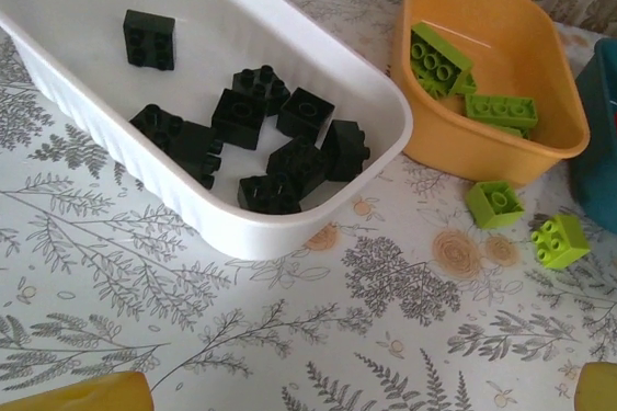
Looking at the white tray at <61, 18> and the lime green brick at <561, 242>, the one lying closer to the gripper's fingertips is the lime green brick.
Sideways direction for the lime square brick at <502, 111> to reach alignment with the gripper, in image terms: left.
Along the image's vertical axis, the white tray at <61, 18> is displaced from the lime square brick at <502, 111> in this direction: up.
